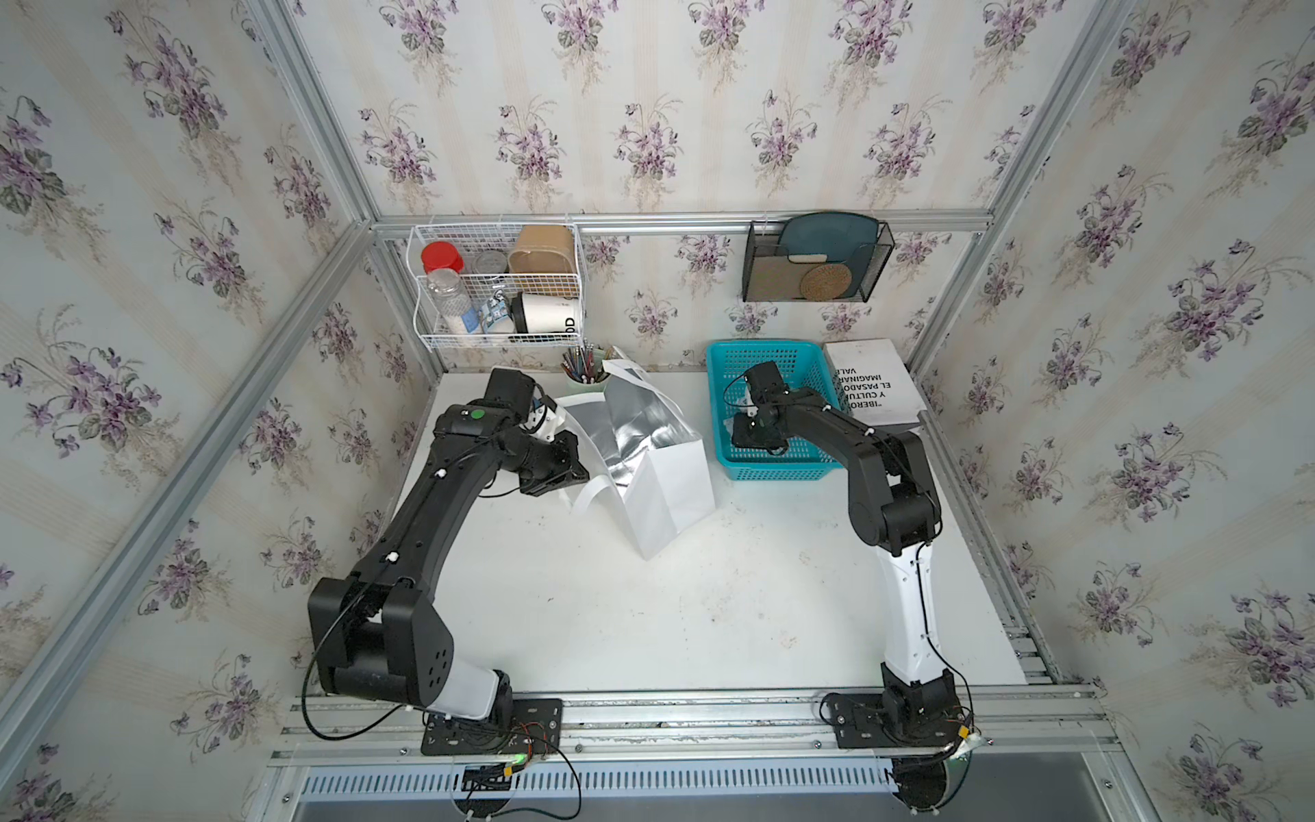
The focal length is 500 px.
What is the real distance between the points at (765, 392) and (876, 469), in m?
0.298
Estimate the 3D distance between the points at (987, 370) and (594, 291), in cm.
84.6
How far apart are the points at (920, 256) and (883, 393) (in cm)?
29.6
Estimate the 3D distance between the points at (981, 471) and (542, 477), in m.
0.906
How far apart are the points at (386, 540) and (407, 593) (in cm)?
6.6
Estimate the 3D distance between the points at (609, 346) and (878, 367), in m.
0.626
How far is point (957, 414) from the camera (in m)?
1.122
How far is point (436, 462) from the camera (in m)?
0.525
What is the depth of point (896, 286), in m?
1.114
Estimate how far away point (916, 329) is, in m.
1.201
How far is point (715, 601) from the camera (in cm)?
87.2
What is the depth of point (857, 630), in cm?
83.4
